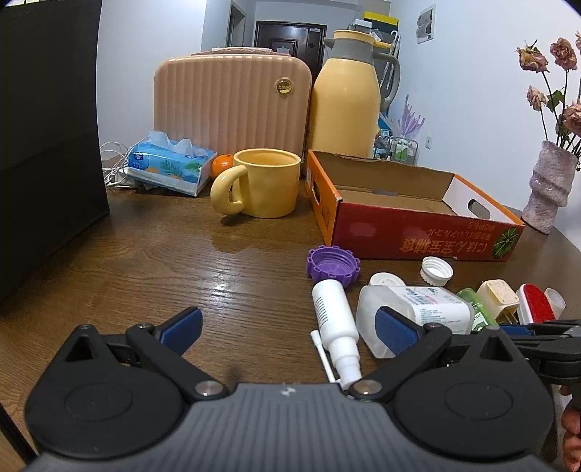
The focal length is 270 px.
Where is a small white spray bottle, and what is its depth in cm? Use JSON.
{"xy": [340, 336], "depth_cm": 18.9}
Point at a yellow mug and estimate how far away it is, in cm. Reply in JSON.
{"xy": [263, 177], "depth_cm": 34.5}
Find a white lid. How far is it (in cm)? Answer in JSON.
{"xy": [436, 271], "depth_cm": 28.3}
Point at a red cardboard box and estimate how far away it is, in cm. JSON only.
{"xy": [374, 208], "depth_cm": 27.8}
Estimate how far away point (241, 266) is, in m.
0.285
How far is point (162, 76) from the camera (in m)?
0.407
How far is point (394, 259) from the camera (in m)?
0.321
